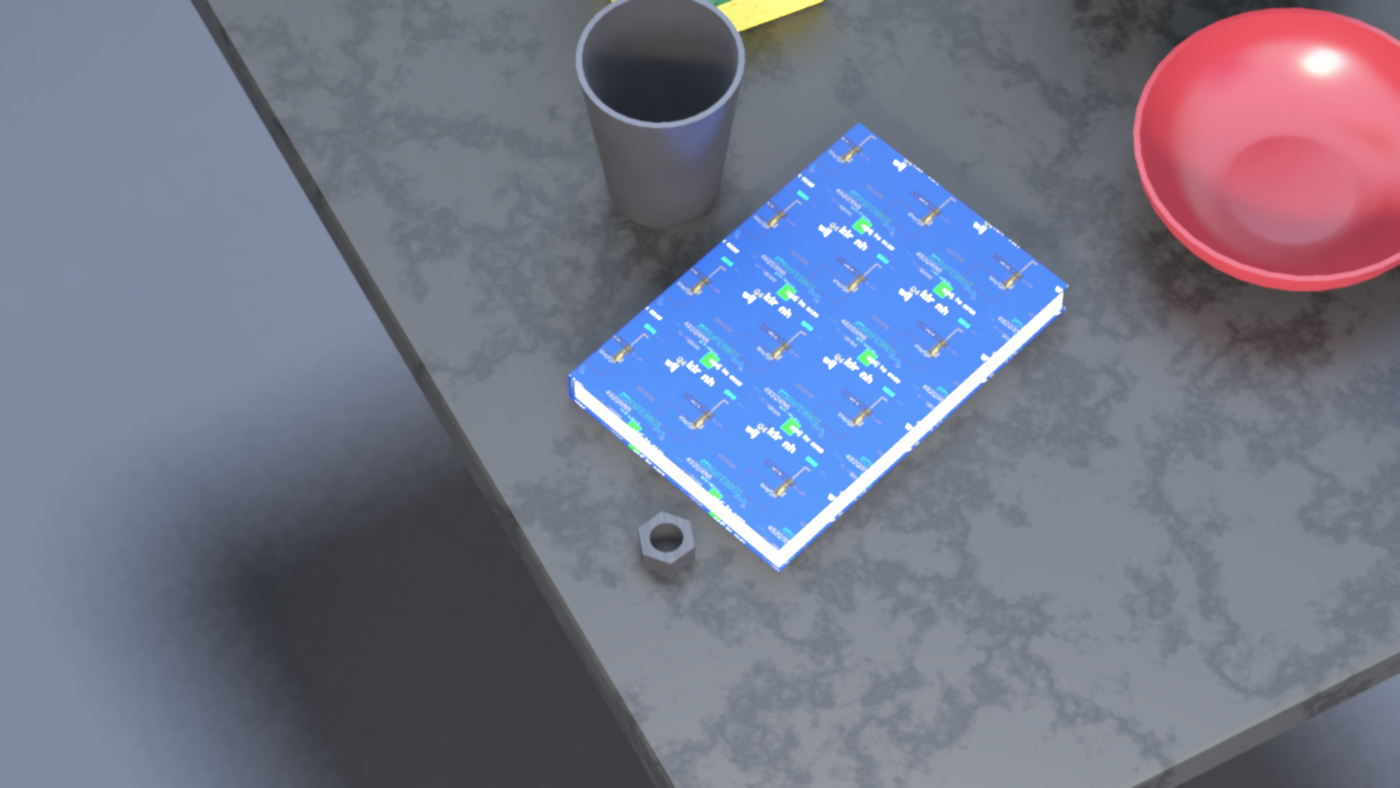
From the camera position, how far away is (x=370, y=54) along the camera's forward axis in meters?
2.26

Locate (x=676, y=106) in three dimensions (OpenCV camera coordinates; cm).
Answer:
(-1.2, -14.8, 220.8)

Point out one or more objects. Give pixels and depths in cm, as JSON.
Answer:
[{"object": "book", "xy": [817, 345], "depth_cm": 213.8}, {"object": "bowl", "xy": [1278, 148], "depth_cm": 221.8}]

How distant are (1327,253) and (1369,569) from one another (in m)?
0.18

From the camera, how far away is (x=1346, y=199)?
2202 millimetres

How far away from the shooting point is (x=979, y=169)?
7.278ft

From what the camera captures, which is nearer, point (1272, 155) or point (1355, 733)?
point (1272, 155)

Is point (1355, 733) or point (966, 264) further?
point (1355, 733)

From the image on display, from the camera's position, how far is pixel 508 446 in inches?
84.05

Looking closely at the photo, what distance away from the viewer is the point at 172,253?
3116 millimetres

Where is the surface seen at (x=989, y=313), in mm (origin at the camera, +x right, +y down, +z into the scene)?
(145, -40, 2147)

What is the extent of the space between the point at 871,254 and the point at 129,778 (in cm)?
93.2

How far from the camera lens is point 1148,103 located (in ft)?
7.18

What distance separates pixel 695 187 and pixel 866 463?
17.6 cm

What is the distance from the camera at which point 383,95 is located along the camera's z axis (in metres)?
2.25

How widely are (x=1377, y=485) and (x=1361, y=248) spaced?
0.14 meters

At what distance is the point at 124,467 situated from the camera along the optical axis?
3023 millimetres
